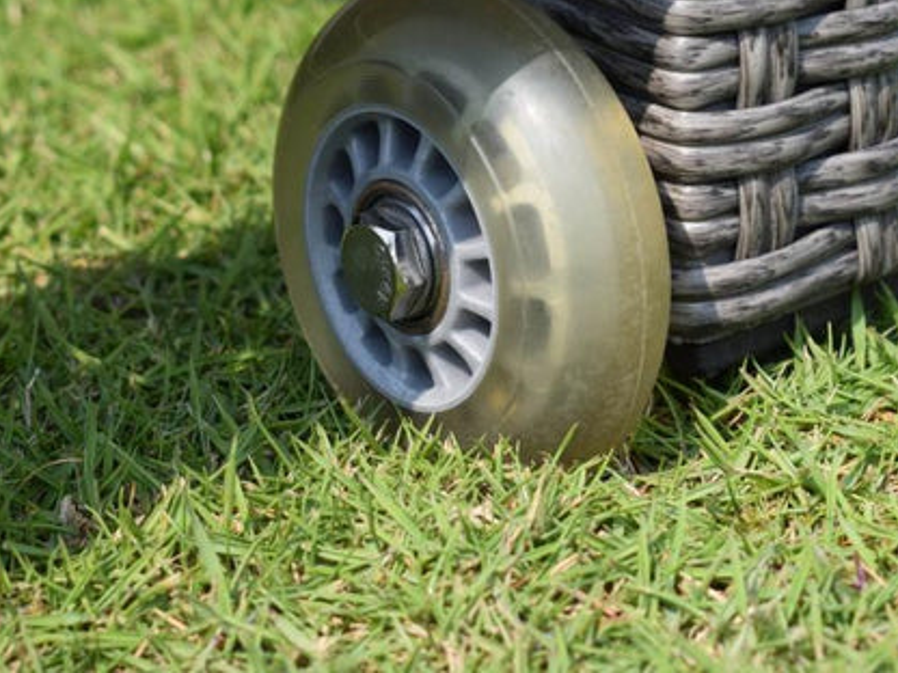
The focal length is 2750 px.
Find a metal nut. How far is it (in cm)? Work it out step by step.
Location: (387, 270)
Opposite edges: (359, 223), (417, 316)
Size in pixels = √((417 - 359)² + (316 - 223)²) = 110 px
Physical size ≈ 1.6 cm
Depth = focal length × physical size / size in pixels = 2750 × 1.6 / 110 = 40.0 cm
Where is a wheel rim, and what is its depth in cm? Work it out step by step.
Location: (452, 259)
Opposite edges: (357, 108), (447, 408)
Size in pixels = √((447 - 357)² + (408 - 108)²) = 313 px
Physical size ≈ 4.8 cm
Depth = focal length × physical size / size in pixels = 2750 × 4.8 / 313 = 42.2 cm
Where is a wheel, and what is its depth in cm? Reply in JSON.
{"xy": [469, 221], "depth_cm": 40.8}
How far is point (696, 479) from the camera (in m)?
0.414
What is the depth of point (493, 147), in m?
0.396
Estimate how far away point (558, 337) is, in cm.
39.5
